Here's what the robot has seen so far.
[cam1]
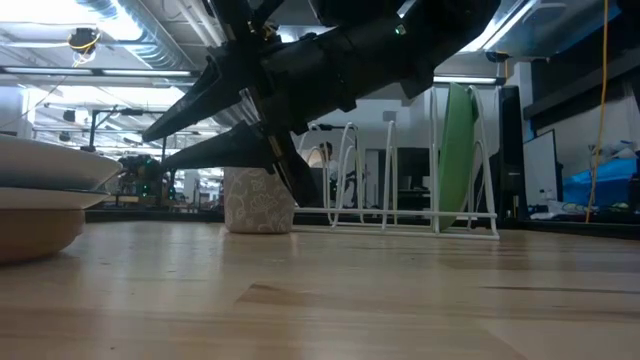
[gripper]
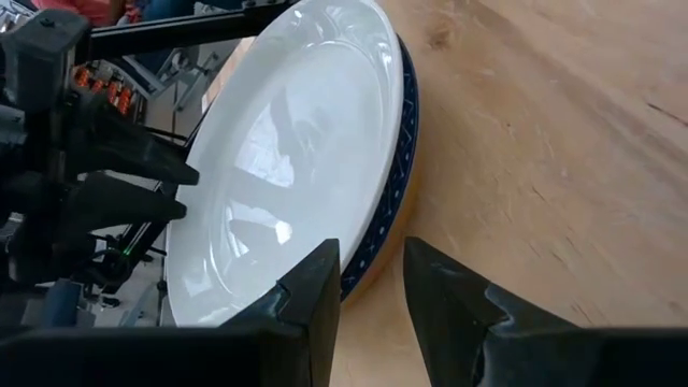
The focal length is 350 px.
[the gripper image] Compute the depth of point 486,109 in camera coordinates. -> about 177 mm
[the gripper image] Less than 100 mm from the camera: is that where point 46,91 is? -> no
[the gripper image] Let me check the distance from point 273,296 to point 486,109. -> about 154 mm
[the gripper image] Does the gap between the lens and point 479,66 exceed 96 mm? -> yes
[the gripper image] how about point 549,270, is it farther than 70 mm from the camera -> yes
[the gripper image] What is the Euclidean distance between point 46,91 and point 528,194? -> about 224 mm
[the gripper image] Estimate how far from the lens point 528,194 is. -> about 149 mm
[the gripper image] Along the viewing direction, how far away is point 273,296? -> about 67 mm
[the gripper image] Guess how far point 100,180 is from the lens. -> about 229 mm
